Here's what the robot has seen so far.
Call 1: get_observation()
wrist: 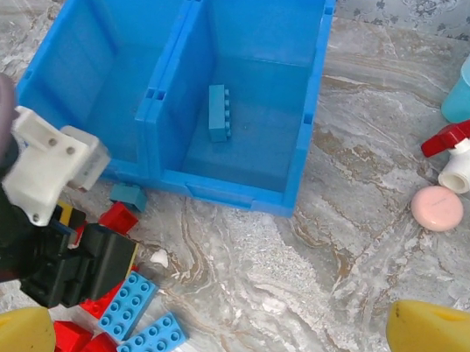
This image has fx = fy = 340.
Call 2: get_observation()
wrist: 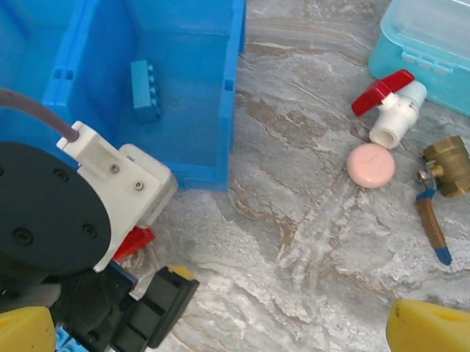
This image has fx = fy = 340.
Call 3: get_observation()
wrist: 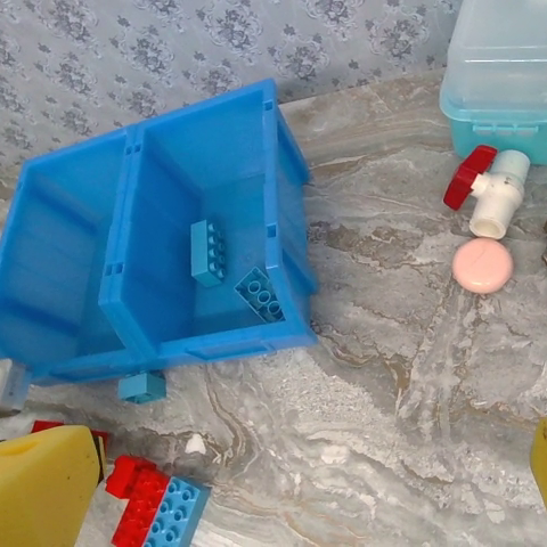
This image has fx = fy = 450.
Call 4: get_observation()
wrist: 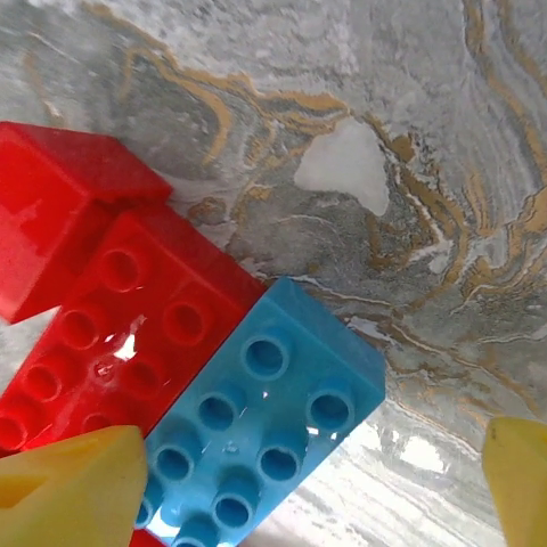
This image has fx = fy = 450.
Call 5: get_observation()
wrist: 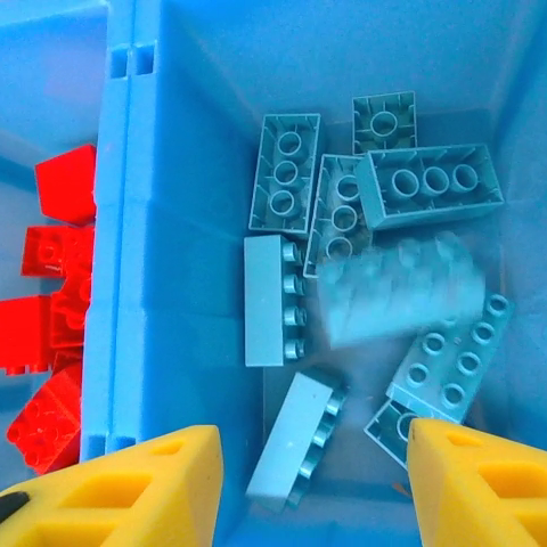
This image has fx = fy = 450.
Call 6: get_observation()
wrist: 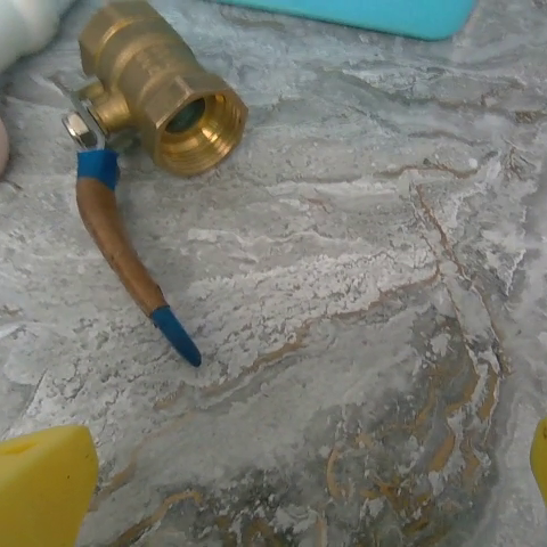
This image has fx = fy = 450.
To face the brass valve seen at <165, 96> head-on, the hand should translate five centimetres left and six centimetres up.
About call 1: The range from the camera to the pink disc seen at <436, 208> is thirty-five centimetres.
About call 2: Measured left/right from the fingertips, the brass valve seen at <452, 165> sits twenty-four centimetres right.
